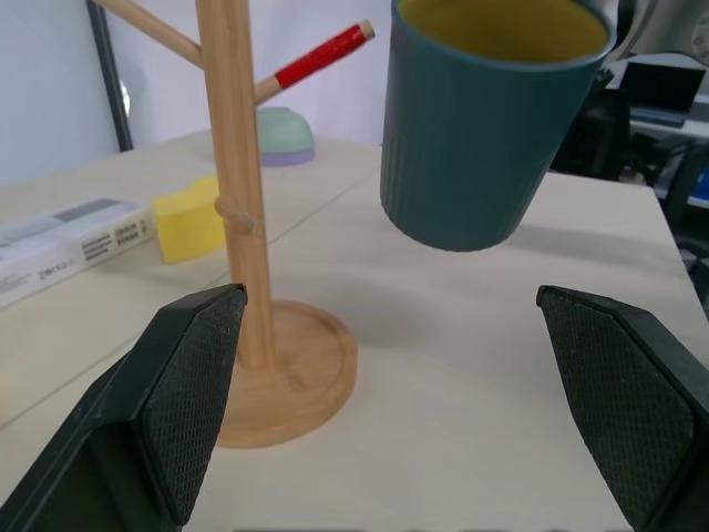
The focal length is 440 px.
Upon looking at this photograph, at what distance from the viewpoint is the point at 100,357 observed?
0.991ft

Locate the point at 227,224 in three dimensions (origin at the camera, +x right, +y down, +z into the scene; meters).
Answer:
(-0.064, -0.022, 0.221)

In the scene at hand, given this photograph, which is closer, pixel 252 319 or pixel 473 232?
pixel 473 232

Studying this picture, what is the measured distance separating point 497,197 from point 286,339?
0.589ft

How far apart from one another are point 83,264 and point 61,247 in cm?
2.5

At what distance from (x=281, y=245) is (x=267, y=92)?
0.253 meters

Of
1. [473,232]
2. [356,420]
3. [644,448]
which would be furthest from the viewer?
[356,420]

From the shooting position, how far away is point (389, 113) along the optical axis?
0.187 metres

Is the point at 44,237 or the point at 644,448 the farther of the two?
the point at 44,237

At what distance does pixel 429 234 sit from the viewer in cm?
21.1

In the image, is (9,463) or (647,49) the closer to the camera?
(9,463)

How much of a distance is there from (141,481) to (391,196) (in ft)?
0.572

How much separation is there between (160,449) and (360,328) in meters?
0.273

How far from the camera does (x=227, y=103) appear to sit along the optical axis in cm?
19.1

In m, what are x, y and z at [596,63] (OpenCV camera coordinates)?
(0.083, -0.070, 0.148)

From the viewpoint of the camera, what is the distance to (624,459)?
70 mm

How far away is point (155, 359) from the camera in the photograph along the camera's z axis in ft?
0.214

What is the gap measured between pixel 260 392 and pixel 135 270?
21.7cm

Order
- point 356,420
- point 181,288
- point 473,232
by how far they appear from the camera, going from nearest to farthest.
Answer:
point 473,232, point 356,420, point 181,288

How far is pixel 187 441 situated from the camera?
0.069 m

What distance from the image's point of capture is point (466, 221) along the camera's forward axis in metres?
0.198

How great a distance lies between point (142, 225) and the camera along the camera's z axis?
0.444 metres

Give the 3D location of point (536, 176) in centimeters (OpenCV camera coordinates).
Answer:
(7.8, -3.9, 18.6)
